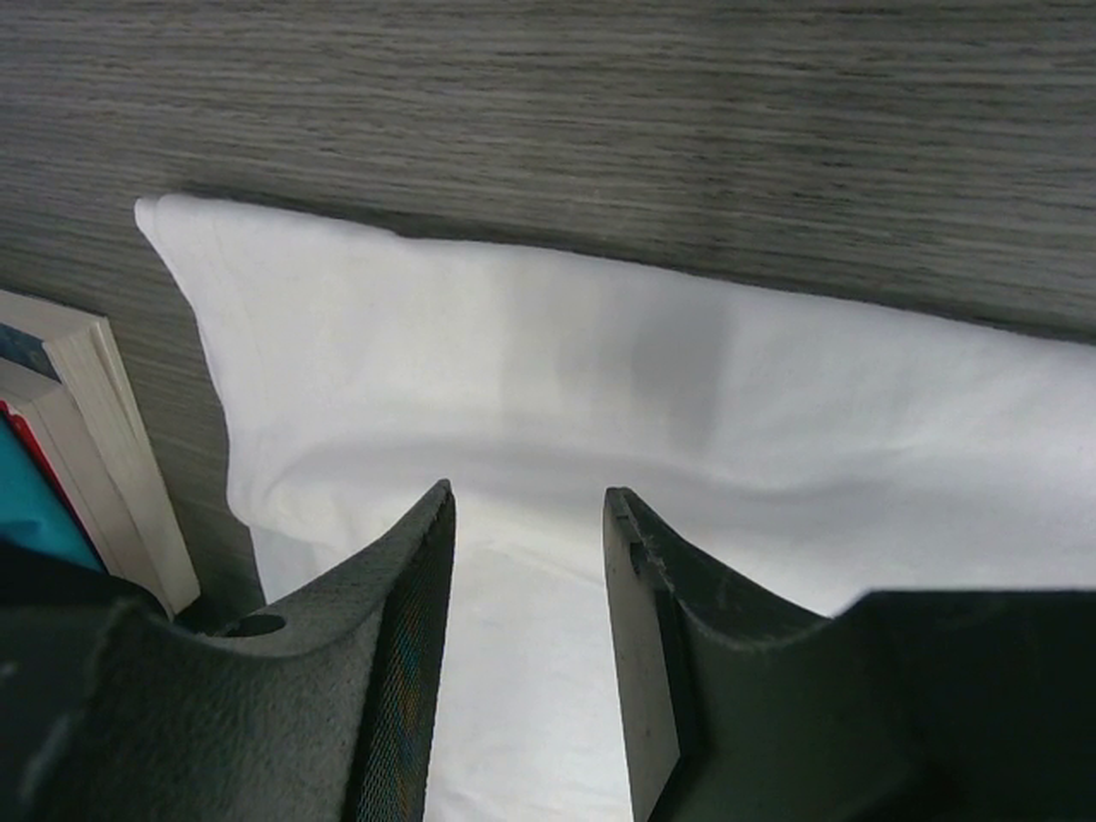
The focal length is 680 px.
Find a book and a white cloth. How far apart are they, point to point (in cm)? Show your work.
Book: pixel (40, 410), depth ≈ 22.7 cm
White cloth: pixel (839, 446), depth ≈ 15.2 cm
Difference in the image plane ≈ 24.0 cm
Depth difference = 22.7 − 15.2 = 7.5 cm
Straight-line distance = √(difference in the image plane² + depth difference²) = √(24.0² + 7.5²) = 25.1 cm
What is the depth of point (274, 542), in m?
0.26
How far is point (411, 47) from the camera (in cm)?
14.7
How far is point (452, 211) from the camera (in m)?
0.16
